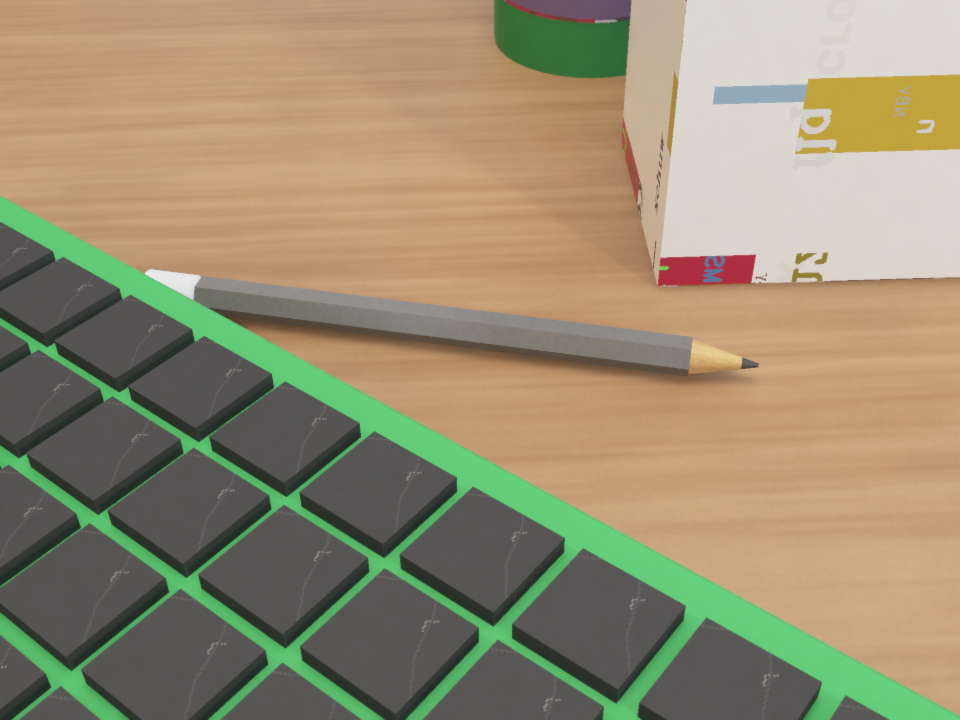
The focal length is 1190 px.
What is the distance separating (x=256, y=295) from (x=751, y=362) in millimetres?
92

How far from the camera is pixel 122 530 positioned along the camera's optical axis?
0.167 metres

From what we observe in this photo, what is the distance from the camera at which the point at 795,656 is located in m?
0.150

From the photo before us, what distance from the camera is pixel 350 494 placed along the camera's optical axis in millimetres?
169

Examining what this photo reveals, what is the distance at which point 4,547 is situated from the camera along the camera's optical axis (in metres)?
0.162

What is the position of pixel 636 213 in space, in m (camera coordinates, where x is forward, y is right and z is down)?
(0.255, 0.034, -0.032)

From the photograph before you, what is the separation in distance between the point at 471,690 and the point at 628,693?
0.020 metres

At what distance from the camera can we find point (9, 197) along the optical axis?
263 millimetres

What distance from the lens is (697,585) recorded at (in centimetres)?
15.9

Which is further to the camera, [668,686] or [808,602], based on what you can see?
[808,602]

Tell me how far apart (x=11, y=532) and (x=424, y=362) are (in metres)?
0.080

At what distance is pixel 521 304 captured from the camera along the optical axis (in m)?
0.231

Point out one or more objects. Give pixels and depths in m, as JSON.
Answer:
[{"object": "pencil", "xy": [455, 326], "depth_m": 0.216}]

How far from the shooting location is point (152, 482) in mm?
171

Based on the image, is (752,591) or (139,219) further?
(139,219)

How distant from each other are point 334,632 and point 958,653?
0.088m

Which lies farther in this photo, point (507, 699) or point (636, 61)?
point (636, 61)

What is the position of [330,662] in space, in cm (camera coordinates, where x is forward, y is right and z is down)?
(14.7, -1.8, 3.7)
